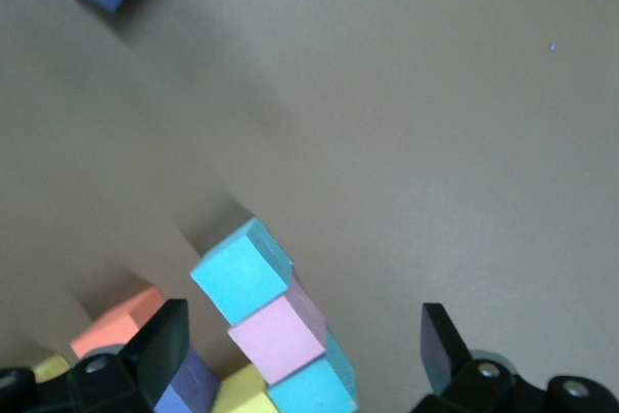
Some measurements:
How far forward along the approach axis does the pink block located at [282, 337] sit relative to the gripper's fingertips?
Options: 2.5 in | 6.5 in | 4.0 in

6.5 in

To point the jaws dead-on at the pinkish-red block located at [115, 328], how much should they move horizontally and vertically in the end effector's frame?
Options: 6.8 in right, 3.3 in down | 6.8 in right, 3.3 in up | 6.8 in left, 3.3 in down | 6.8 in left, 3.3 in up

6.8 in left, 3.3 in down

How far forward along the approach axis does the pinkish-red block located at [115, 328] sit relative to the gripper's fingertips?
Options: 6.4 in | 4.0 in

6.4 in

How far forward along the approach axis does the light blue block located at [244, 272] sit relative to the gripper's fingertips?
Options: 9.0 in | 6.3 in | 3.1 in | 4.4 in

6.3 in

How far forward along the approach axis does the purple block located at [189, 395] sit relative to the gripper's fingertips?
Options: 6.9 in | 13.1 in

6.9 in

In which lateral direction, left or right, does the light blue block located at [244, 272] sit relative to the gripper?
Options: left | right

left

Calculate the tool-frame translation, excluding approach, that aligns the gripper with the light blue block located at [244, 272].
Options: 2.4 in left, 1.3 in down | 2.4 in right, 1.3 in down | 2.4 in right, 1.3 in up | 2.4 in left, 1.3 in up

2.4 in left, 1.3 in down

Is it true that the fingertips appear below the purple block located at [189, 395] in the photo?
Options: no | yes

no

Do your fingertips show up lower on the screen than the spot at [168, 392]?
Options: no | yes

no

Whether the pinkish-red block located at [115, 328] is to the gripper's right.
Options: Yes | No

No

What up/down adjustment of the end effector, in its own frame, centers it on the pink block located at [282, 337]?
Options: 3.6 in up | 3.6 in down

3.6 in down

